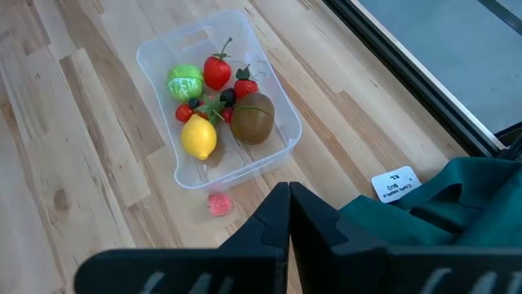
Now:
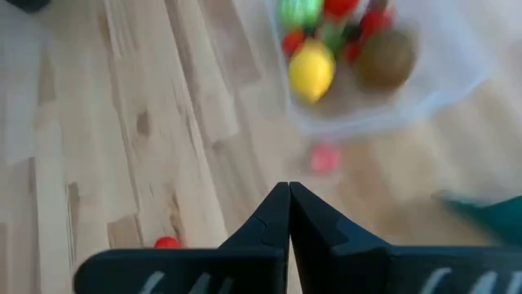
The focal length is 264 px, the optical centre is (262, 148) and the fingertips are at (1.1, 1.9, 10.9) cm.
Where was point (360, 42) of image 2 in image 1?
[233, 109]
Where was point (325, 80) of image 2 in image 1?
[209, 142]
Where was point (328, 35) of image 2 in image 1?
[208, 106]
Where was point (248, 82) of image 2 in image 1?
[153, 148]
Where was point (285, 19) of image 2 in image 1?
[174, 96]
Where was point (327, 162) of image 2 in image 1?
[224, 205]
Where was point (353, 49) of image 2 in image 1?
[229, 114]
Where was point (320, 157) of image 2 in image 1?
[218, 202]
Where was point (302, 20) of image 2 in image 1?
[187, 96]
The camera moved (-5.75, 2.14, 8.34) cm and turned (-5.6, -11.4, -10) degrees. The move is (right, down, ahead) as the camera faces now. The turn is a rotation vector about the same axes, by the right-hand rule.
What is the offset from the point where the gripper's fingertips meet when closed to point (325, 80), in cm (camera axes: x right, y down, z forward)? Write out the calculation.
Same point in image 1: (209, 142)
Lens distortion: small
Without the rotation = (209, 142) rotated by (5.6, 11.4, 10) degrees = (266, 112)
Disparity in x = 266 - 325 = -59 px
Pixels from centre = 266 - 262 = 4 px
Depth = (focal length × move right - pixels from centre × move ahead) / disparity = (264 × (-5.75) - 4 × 8.34) / (-59) = (-1518 - 33.36) / (-59) = -1551.36 / (-59) = 26.3 cm
Right of the camera = (x - centre x) × depth / focal length = (325 - 262) × 26.3 / 264 = 6.3 cm
Down from the camera = (y - centre y) × depth / focal length = (80 - 148) × 26.3 / 264 = -6.8 cm
Offset = (right, down, depth) - fingertips = (6.3, -6.8, 26.3) - (1.1, 1.9, 10.9) = (5.2, -8.7, 15.4) cm
Between the fingers? no
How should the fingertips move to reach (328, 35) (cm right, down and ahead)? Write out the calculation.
Same point in image 1: (208, 106)
Lens distortion: small
Without the rotation = (208, 106) rotated by (5.6, 11.4, 10) degrees = (271, 76)
Disparity in x = 271 - 328 = -57 px
Pixels from centre = 271 - 262 = 9 px
Depth = (focal length × move right - pixels from centre × move ahead) / disparity = (264 × (-5.75) - 9 × 8.34) / (-57) = (-1518 - 75.06) / (-57) = -1593.06 / (-57) = 27.9 cm
Right of the camera = (x - centre x) × depth / focal length = (328 - 262) × 27.9 / 264 = 7.0 cm
Down from the camera = (y - centre y) × depth / focal length = (35 - 148) × 27.9 / 264 = -11.9 cm
Offset = (right, down, depth) - fingertips = (7.0, -11.9, 27.9) - (1.1, 1.9, 10.9) = (5.9, -13.8, 17.0) cm
Between the fingers? no
